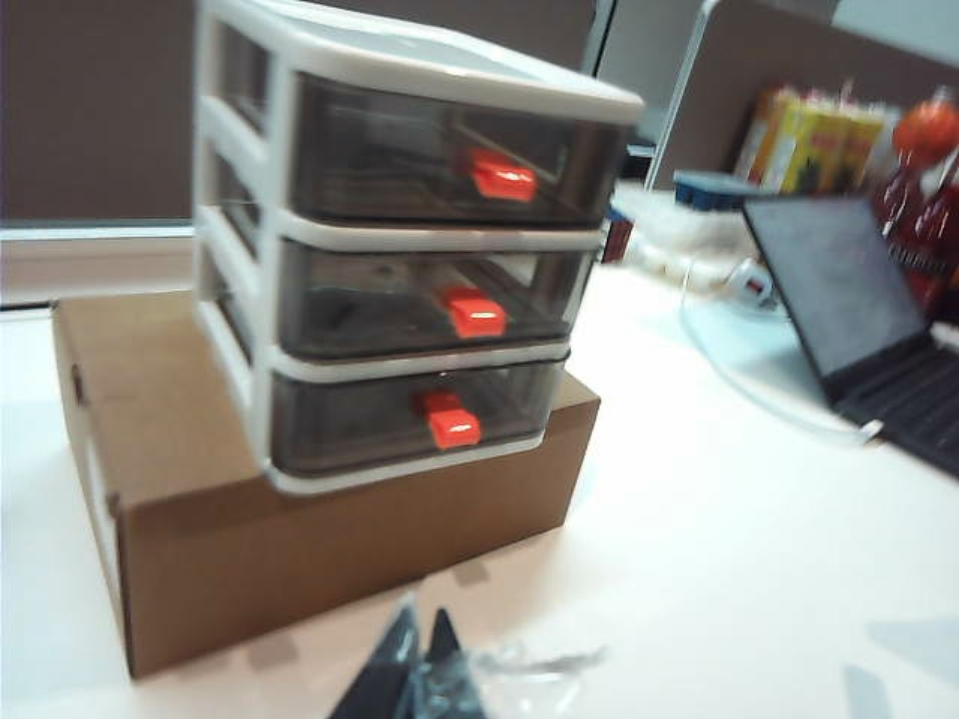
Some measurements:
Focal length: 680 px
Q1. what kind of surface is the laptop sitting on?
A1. it's sitting on a plain white tabletop.

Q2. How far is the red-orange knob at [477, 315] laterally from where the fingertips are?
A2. That's 0.1 in to the right.

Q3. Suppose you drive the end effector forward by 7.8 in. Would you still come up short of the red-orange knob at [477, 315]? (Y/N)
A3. N

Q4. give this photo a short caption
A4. mini drawer unit on a box beside a laptop

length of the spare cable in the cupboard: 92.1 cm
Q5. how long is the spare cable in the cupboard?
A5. the spare cable is 92.1 cm long.

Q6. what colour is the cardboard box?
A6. brown

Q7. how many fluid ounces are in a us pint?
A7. 16 fluid ounces

